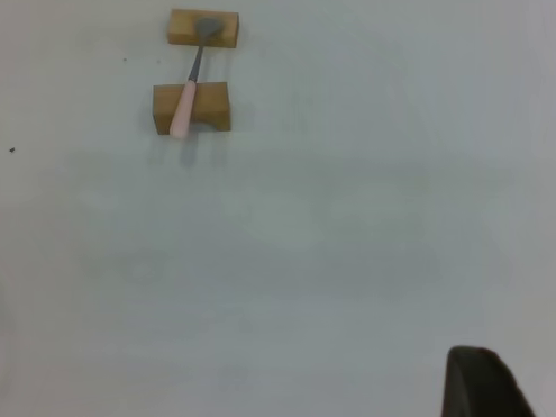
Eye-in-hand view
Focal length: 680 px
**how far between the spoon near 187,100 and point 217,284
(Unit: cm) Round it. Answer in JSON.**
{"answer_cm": 15}

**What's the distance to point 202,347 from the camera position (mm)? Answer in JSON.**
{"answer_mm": 484}

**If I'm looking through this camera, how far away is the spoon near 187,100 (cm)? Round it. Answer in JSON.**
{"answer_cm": 55}

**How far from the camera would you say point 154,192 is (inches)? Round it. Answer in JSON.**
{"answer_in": 21}

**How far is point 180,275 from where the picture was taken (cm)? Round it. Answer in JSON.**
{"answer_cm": 51}

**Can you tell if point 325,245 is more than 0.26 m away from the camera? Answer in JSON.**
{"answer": true}

